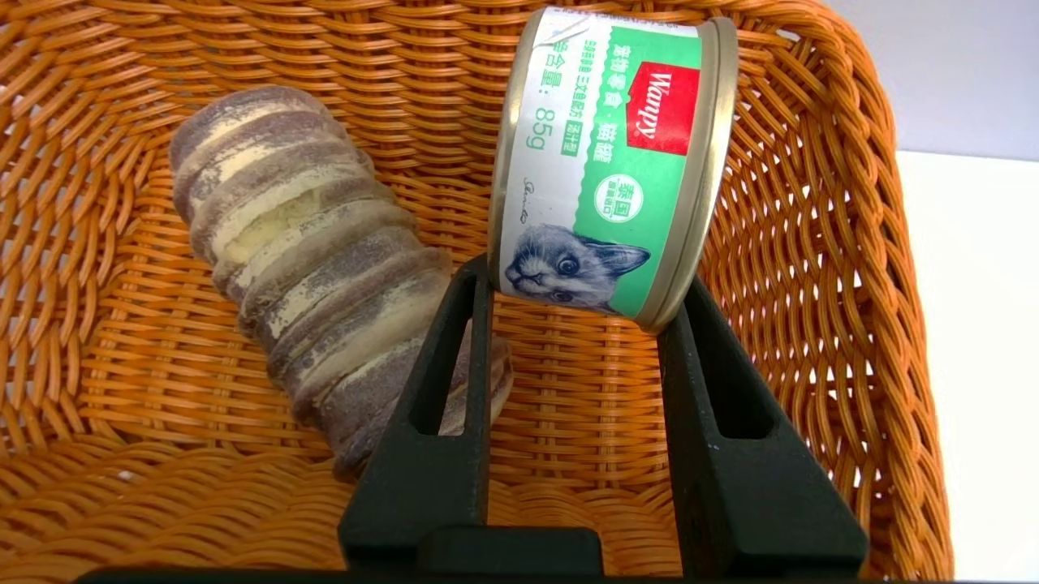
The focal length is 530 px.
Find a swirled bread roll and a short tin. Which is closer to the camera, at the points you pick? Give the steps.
Swirled bread roll: pixel (317, 268), depth ≈ 16.7 cm
Short tin: pixel (610, 159), depth ≈ 9.9 cm
Comparison: 9.9 < 16.7
Closer: short tin
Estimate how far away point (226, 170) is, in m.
0.17
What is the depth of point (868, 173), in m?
0.15
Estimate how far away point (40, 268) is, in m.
0.18
